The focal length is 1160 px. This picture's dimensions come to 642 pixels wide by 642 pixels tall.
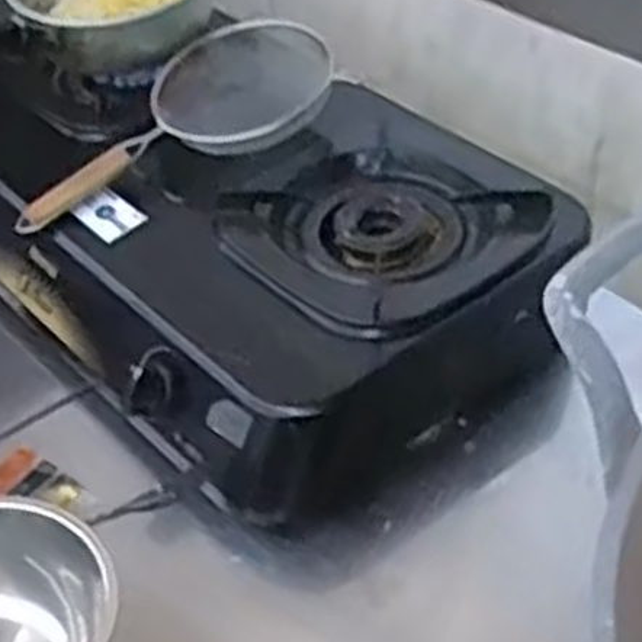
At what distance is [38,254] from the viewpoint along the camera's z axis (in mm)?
953

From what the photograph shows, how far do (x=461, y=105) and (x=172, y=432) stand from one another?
2.372 ft

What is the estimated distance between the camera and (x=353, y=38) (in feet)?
4.992

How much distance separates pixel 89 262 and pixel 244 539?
0.839 ft

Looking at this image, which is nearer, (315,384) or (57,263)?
(315,384)

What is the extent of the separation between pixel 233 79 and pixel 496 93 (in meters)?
0.403

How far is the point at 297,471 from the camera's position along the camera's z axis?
2.704ft

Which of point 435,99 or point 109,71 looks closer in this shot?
point 109,71

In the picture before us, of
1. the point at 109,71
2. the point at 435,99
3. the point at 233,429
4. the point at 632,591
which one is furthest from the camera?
the point at 435,99

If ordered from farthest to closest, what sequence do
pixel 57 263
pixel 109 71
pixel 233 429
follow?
pixel 109 71 → pixel 57 263 → pixel 233 429

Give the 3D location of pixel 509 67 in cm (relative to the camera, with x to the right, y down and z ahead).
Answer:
(20.9, -28.4, 132.8)

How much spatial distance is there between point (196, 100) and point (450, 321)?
361 millimetres

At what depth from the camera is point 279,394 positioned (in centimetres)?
80.7

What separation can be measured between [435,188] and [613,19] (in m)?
0.362

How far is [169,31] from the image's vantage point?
1048mm

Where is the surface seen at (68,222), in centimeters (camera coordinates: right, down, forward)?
(-20.8, -8.1, 94.8)

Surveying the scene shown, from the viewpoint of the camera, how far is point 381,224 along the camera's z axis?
926 millimetres

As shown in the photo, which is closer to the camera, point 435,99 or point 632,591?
point 632,591

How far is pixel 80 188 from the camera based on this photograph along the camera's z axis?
954 millimetres

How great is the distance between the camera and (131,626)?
82.3cm

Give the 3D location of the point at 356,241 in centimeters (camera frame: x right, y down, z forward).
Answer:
(2.7, -6.2, 91.9)

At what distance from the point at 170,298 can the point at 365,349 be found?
157 millimetres

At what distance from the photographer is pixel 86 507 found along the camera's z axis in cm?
84.8
